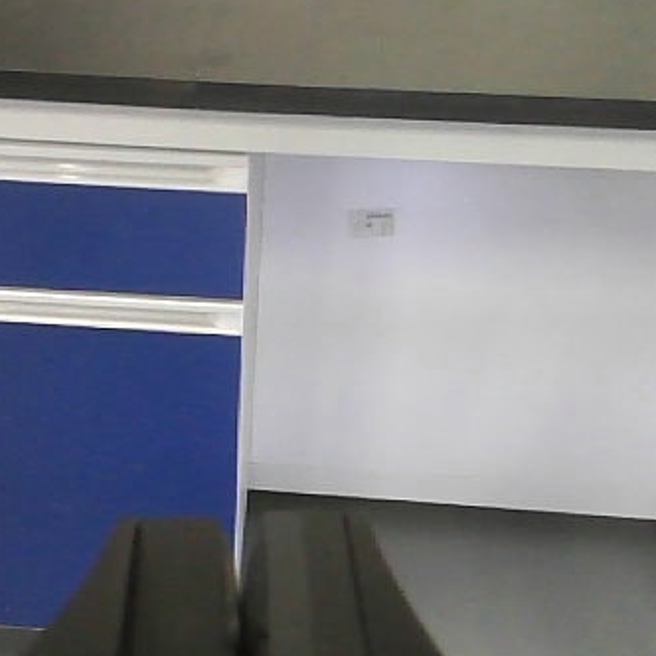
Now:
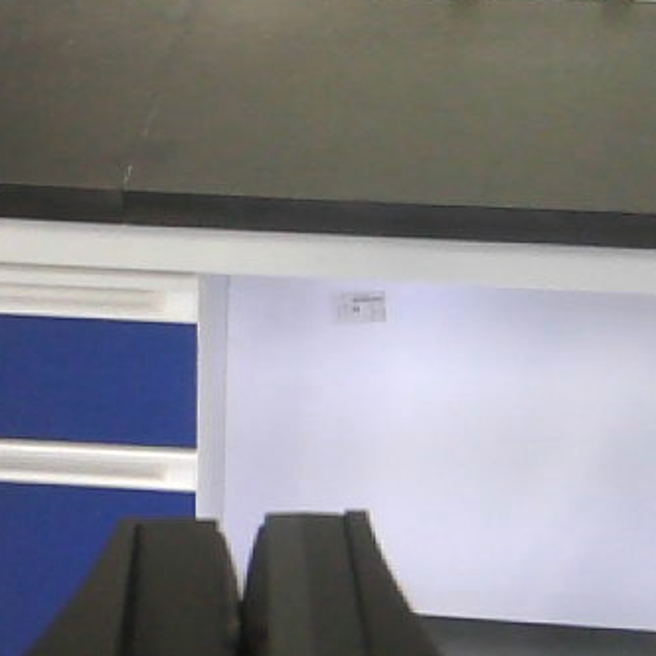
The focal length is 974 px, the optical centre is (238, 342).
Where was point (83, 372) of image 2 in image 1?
[155, 235]
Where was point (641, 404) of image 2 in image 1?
[610, 308]
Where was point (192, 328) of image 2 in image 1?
[243, 197]
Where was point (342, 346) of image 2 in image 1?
[358, 257]
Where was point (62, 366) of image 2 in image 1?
[139, 229]
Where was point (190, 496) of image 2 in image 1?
[237, 339]
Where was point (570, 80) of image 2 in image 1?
[542, 19]
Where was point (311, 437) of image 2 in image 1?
[330, 339]
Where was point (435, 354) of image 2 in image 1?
[436, 264]
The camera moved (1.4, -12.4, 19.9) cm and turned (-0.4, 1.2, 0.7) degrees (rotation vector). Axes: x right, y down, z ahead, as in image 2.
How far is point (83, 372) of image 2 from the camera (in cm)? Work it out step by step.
Match in image 1: (155, 235)
Lens distortion: small
With the camera's turn undone = (155, 235) rotated by (0.4, -1.2, -0.7) degrees = (133, 229)
Parallax in y = 229 − 372 = -143 px
Pixels from centre = 229 − 342 = -113 px
Depth = (focal length × move down − pixels from centre × move ahead) / parallax = (974 × (-12.4) − (-113) × 19.9) / (-143) = (-12077.6 − (-2248.7)) / (-143) = -9828.9 / (-143) = 68.7 cm
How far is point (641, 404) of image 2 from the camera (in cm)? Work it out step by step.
Match in image 1: (610, 308)
Lens distortion: small
With the camera's turn undone = (610, 308) rotated by (0.4, -1.2, -0.7) degrees = (586, 297)
Parallax in y = 297 − 404 = -107 px
Pixels from centre = 297 − 342 = -45 px
Depth = (focal length × move down − pixels from centre × move ahead) / parallax = (974 × (-12.4) − (-45) × 19.9) / (-107) = (-12077.6 − (-895.5)) / (-107) = -11182.1 / (-107) = 104.5 cm
